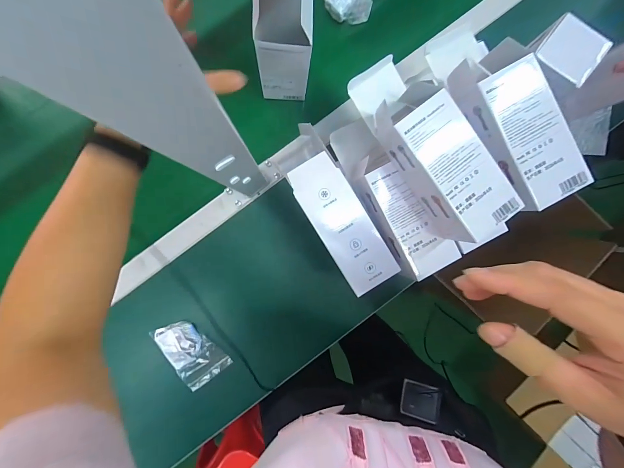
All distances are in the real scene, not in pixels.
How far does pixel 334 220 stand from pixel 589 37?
0.389 meters

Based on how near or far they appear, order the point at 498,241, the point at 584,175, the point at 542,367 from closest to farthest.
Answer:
1. the point at 542,367
2. the point at 584,175
3. the point at 498,241

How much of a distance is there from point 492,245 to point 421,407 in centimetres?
52.8

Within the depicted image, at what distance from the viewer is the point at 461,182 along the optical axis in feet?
1.073

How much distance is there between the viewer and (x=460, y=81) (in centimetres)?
35.1

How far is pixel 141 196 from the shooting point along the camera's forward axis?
52.4cm

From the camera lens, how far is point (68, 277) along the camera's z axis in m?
0.265

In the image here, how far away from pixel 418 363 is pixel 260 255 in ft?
1.428

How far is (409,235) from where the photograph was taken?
15.58 inches

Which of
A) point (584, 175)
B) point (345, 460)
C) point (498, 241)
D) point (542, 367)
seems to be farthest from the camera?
point (498, 241)

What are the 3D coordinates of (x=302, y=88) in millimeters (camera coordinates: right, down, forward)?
(-14, -231, 470)

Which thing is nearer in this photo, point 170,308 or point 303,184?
point 303,184

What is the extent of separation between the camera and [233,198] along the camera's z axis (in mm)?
517

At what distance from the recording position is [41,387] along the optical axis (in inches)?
9.15

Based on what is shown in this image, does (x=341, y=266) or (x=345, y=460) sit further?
(x=341, y=266)

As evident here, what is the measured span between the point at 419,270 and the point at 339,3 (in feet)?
1.449

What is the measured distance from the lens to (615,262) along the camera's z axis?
116.3 cm

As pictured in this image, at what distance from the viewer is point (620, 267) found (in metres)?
1.133

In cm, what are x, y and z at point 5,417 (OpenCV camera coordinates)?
(-22.0, 13.1, 21.2)

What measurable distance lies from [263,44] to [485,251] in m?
0.722

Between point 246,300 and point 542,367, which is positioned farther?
point 246,300

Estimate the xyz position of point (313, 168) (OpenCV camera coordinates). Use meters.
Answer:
(0.001, -0.085, 0.386)

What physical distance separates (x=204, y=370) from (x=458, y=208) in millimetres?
490
